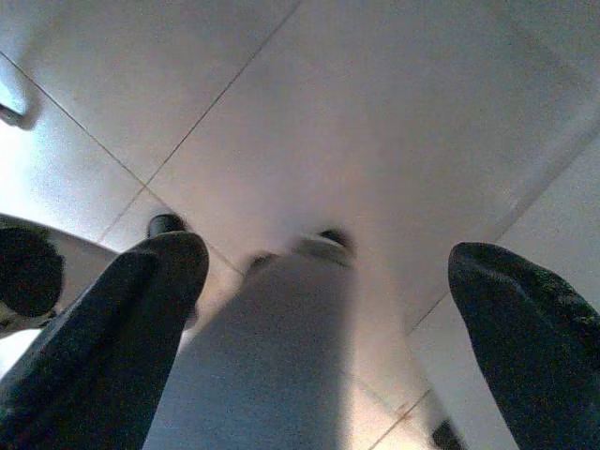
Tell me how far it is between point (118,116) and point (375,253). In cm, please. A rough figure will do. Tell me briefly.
I get 48 centimeters.
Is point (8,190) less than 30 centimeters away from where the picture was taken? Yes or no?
no
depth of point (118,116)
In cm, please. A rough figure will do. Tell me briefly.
About 63 centimeters from the camera.
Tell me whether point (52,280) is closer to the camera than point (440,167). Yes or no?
yes
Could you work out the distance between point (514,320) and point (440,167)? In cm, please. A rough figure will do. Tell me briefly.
56 centimeters
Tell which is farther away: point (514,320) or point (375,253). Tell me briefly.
Point (375,253) is the more distant one.
